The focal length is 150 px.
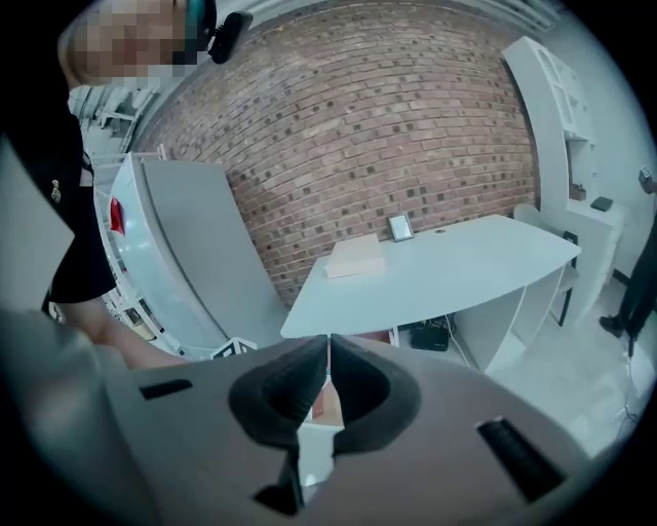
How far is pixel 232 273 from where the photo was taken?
689mm

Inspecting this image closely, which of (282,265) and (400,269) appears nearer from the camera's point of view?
(400,269)

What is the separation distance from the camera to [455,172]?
657mm

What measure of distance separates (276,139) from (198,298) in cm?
86.3

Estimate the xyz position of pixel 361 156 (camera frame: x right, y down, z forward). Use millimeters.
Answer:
(171, -526, 707)

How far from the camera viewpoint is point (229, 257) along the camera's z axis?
0.692 meters

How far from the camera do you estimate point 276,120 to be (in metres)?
0.663

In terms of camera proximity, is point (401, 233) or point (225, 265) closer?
point (225, 265)

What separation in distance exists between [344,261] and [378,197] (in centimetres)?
41.9

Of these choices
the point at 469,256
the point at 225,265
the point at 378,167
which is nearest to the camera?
the point at 469,256

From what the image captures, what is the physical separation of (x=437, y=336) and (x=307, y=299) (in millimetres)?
973

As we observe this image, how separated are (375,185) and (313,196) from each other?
0.336m

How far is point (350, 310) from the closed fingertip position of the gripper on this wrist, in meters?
0.370

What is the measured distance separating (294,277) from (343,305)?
2.055ft

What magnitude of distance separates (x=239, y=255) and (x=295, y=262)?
1.140 ft

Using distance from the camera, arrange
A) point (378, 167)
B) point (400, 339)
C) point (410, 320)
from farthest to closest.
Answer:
1. point (400, 339)
2. point (378, 167)
3. point (410, 320)

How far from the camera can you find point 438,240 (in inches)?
25.57

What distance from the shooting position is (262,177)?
800 millimetres

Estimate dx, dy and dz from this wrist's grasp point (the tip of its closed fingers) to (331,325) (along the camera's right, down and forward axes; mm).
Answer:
(14, 136, 322)

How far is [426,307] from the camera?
363mm

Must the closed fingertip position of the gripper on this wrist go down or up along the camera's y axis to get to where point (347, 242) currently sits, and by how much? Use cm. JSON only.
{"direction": "up", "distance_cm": 14.2}

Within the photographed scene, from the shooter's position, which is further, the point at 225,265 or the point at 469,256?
the point at 225,265

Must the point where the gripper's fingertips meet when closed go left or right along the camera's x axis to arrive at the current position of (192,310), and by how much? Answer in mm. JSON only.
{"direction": "left", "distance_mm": 493}

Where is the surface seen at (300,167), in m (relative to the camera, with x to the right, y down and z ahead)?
(-0.152, -0.491, 0.763)

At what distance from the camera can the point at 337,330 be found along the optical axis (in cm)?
40.4

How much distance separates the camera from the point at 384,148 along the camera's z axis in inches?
26.53

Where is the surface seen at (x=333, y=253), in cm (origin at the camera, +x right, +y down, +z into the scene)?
(2.3, -3.0, 77.1)
